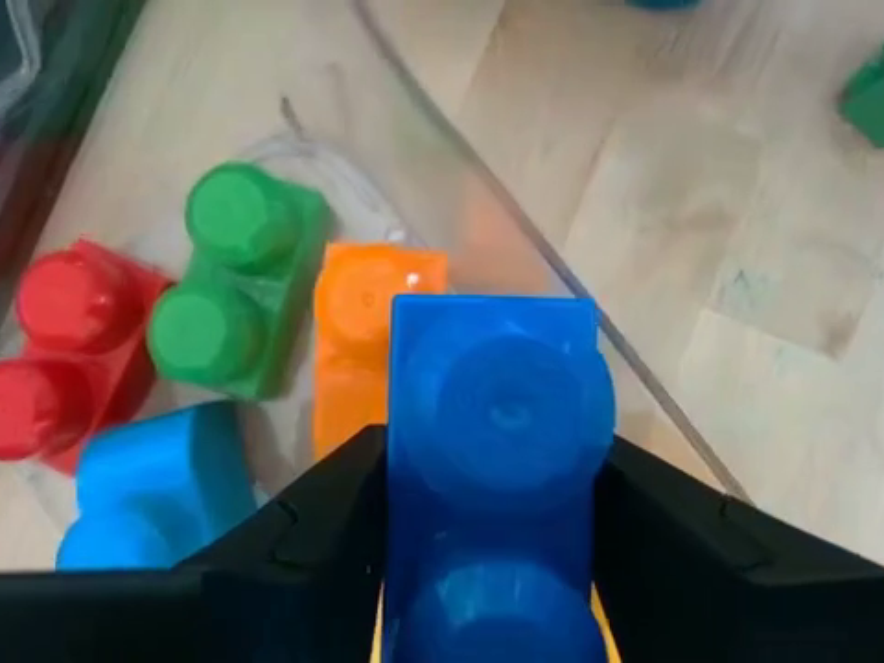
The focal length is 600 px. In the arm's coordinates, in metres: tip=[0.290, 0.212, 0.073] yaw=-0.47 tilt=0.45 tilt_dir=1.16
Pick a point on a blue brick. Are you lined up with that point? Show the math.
Blue brick: pixel (494, 433)
Going straight down, the gripper lands at: (478, 441)
Offset right in the image ~ 0.000 m
Offset up in the image ~ 0.004 m
Image right, in the arm's axes = (cos(yaw), sin(yaw)) = (cos(-0.47), sin(-0.47)) = (0.892, -0.453)
Image up, in the arm's axes = (-sin(yaw), cos(yaw)) = (0.453, 0.892)
Move = offset right * image right + offset up * image up = 0.000 * (0.892, -0.453) + 0.004 * (0.453, 0.892) = (0.002, 0.004) m
Target = tip + move = (0.290, 0.212) + (0.002, 0.004) = (0.292, 0.216) m
Length of the move = sqrt(0.002**2 + 0.004**2) = 0.004 m
Lined up (within 0.02 m)? 0.004 < 0.02, so yes
